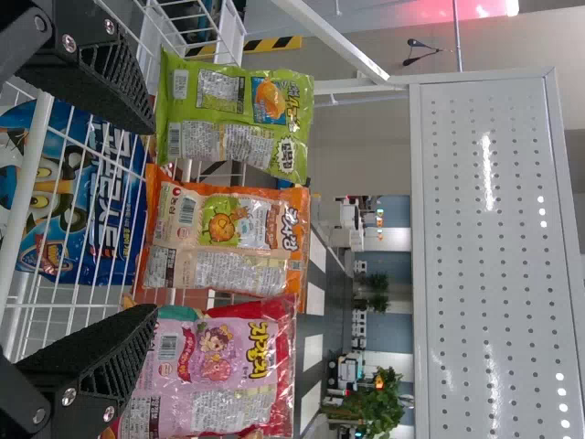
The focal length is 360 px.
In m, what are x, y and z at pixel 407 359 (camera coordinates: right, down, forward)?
(2.772, 3.582, 8.989)

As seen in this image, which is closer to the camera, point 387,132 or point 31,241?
point 31,241

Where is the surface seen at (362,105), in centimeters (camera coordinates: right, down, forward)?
(32.4, -55.2, 177.2)

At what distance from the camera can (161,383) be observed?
1.274ft

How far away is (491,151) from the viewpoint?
473 mm

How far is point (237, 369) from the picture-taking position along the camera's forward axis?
41.7 cm

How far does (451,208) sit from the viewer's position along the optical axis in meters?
0.466

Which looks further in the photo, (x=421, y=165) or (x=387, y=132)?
(x=387, y=132)

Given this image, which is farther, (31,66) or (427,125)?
(427,125)

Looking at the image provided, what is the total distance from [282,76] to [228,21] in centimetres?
155.1

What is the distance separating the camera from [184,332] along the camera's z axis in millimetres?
411

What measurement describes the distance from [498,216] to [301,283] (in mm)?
267

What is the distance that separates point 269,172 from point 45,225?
0.974 feet

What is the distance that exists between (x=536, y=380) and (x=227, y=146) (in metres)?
0.470

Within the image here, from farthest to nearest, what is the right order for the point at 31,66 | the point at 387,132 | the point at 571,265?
the point at 387,132 > the point at 571,265 > the point at 31,66

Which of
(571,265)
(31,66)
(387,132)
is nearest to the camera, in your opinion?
(31,66)

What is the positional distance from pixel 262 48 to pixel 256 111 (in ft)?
5.887

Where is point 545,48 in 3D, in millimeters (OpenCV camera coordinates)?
(1126, -765, 1617)

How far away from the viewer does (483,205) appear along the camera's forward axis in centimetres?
45.9

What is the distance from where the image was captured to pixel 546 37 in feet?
5.353

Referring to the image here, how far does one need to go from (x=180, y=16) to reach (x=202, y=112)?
2073 millimetres

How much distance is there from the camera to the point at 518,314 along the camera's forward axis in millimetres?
421

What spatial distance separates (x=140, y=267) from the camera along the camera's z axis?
0.462 metres
